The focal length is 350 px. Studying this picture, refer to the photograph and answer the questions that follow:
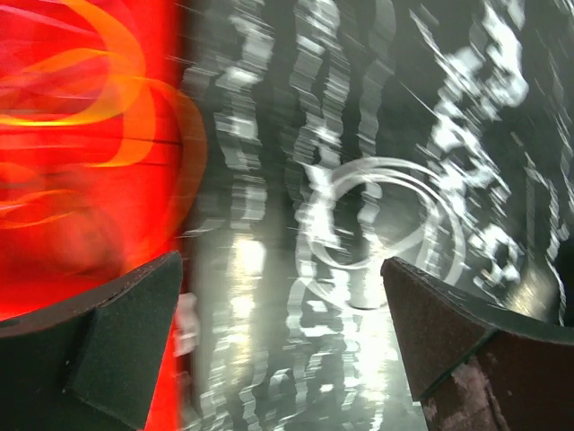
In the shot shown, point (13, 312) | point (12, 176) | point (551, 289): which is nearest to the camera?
point (13, 312)

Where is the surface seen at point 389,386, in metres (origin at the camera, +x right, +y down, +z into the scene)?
(0.080, 0.132, 0.273)

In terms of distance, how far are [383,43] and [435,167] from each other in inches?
3.86

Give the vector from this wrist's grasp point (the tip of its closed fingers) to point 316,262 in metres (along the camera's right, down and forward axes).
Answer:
(0.023, 0.015, 0.122)

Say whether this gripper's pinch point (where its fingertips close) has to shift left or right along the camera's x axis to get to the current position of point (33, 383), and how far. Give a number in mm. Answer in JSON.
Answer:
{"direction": "left", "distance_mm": 43}

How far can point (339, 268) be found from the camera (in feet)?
0.89

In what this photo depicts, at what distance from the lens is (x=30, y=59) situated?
0.28m

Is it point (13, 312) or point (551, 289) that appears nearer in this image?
point (13, 312)

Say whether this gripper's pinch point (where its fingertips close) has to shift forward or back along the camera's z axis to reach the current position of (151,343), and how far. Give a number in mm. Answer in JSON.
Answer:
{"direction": "back", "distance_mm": 36}

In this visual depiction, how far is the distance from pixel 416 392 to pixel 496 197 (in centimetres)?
20.3

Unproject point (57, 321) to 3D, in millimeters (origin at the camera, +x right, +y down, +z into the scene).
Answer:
(-47, 21, 70)

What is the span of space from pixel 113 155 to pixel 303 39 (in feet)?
0.53

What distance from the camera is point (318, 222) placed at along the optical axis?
0.881 feet

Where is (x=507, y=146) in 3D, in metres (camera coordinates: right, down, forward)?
(0.158, -0.052, 0.249)

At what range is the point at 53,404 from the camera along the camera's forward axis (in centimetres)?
6.8

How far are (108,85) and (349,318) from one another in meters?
0.24

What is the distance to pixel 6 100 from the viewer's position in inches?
11.27

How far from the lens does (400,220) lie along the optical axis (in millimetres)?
262

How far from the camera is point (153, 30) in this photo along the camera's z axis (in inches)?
9.38

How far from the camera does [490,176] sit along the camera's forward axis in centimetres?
25.2

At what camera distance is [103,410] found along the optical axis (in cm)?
8.5

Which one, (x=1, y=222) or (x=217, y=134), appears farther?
(x=1, y=222)

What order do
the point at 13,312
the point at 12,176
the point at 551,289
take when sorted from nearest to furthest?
1. the point at 13,312
2. the point at 551,289
3. the point at 12,176

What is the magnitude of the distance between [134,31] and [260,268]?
188mm

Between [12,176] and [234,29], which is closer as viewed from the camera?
[234,29]

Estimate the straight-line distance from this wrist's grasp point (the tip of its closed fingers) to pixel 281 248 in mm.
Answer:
124

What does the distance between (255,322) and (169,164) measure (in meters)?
0.14
